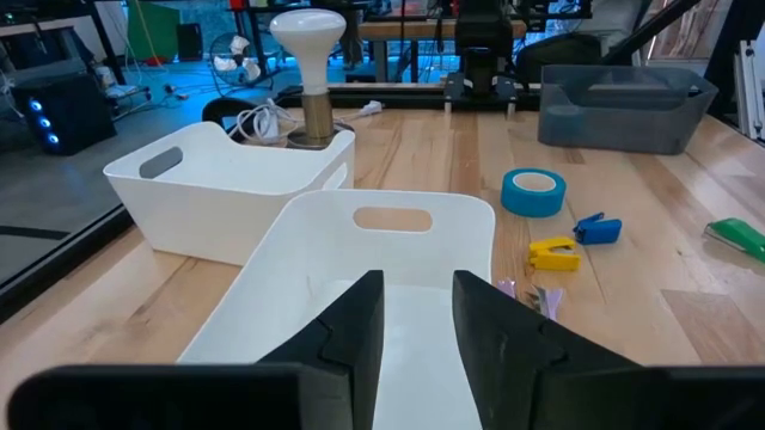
Robot, how far forward along the tool axis is the larger tub at (407, 233) from your fingertips (mm)?
164 mm
